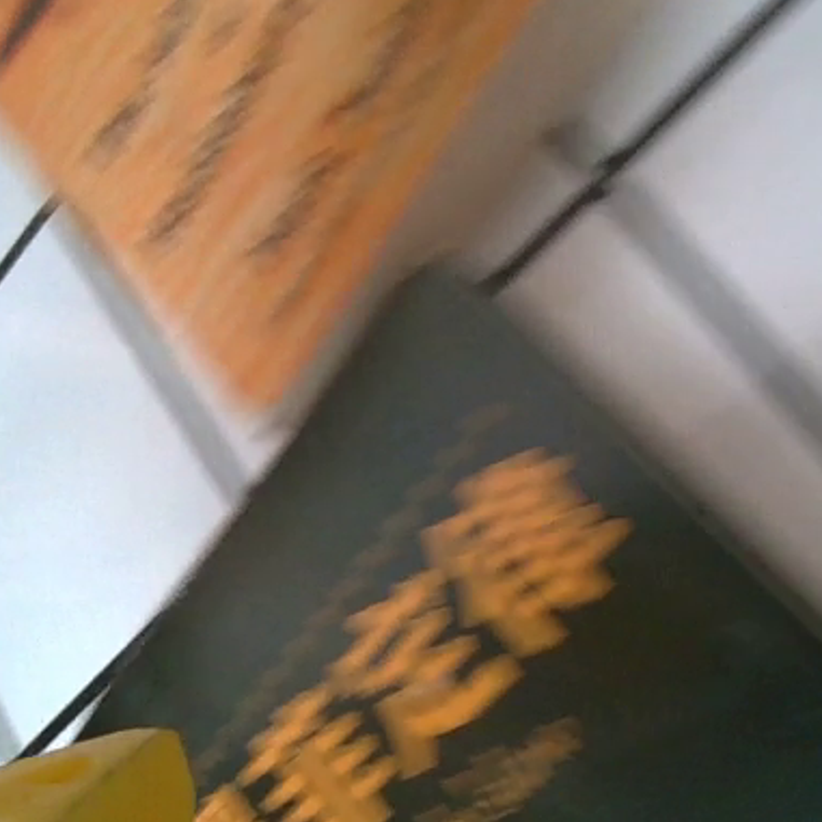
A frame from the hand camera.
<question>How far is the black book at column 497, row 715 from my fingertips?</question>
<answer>Approximately 50 mm.</answer>
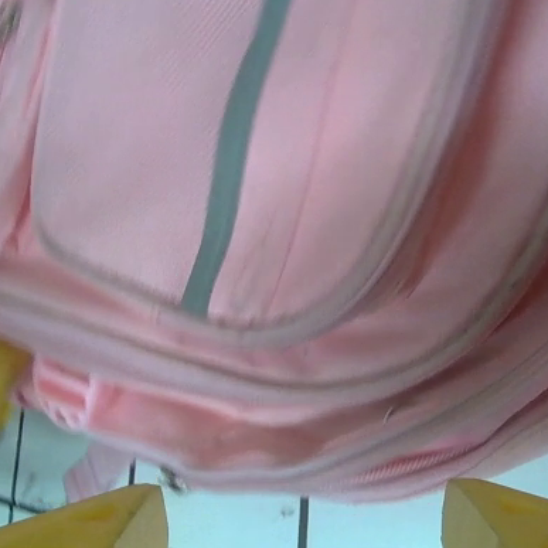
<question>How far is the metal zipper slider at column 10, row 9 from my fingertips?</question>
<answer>Approximately 233 mm.</answer>
